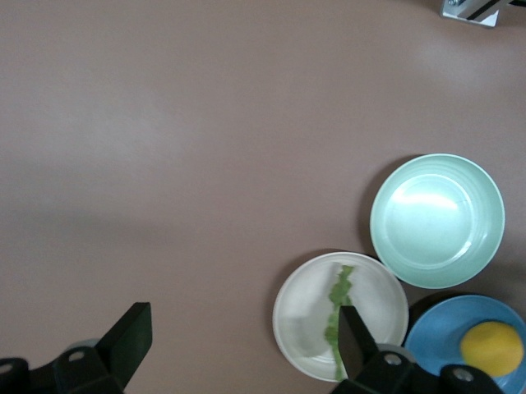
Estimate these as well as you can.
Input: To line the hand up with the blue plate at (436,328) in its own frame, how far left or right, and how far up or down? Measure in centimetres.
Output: right by 26.7 / down by 15.9
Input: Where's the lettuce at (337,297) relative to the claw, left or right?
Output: right
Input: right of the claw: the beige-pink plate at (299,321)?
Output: yes
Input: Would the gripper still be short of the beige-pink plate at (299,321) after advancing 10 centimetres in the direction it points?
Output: yes
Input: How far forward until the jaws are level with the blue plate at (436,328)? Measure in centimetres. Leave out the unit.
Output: 30.1
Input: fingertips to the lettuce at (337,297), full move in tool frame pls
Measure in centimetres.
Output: right by 11.7 / down by 11.0 / forward by 30.4
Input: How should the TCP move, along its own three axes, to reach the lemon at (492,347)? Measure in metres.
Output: right by 0.325 / down by 0.166 / forward by 0.261
